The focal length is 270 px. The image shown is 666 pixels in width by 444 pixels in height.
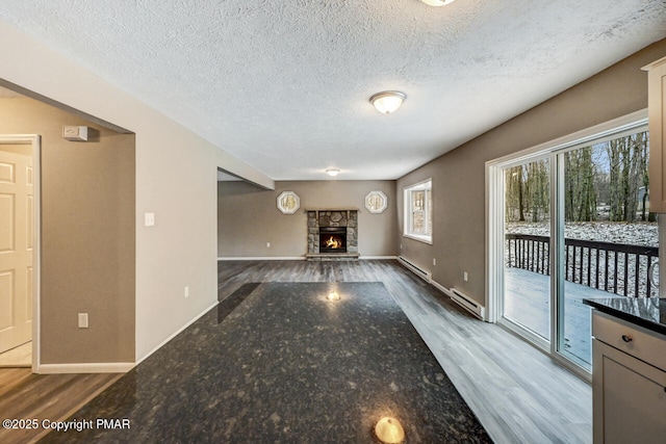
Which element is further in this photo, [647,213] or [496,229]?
[496,229]

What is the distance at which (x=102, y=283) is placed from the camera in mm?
2205

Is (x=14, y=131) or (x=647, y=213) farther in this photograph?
(x=14, y=131)

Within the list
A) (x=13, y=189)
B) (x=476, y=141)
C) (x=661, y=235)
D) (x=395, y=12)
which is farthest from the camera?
(x=476, y=141)

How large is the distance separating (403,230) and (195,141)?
210 inches

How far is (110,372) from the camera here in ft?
7.27

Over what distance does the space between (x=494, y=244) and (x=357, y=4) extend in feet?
9.58

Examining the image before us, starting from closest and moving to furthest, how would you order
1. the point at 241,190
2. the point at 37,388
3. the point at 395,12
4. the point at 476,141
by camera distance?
the point at 395,12, the point at 37,388, the point at 476,141, the point at 241,190

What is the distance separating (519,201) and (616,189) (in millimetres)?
1041

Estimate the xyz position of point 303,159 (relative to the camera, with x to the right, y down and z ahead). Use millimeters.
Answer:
(-522, -1099, 4754)

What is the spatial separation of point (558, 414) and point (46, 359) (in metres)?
3.86

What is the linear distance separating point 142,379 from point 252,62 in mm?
1765

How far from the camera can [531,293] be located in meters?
3.27

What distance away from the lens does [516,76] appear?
1914 millimetres

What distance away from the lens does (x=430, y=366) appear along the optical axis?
0.77m

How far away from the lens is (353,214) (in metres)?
7.59

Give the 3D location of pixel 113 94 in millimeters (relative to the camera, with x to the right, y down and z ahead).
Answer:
(-1636, -956, 2018)

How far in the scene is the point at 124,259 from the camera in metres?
2.21

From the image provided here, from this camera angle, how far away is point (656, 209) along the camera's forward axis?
1347mm

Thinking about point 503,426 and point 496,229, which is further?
point 496,229

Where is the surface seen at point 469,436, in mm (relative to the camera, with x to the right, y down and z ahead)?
(253, 397, 500)

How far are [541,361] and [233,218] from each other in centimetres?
715

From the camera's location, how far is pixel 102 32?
1444 mm
